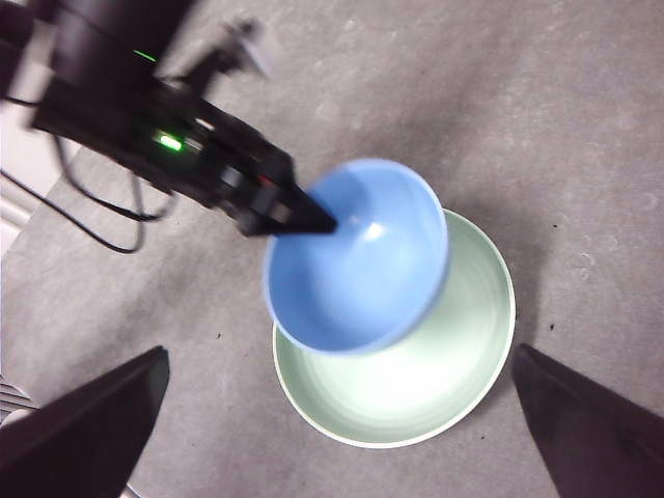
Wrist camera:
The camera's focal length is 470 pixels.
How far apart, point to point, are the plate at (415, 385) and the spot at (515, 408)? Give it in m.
Roughly 0.070 meters.
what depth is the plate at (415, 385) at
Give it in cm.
Close to 35.1 centimeters.
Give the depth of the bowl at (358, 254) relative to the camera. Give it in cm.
It's about 35.8 centimeters away.
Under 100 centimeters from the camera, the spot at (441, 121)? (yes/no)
Yes.
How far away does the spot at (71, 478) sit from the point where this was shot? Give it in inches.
3.3 inches, roughly.
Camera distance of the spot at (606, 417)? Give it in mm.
Roughly 84 millimeters from the viewpoint.
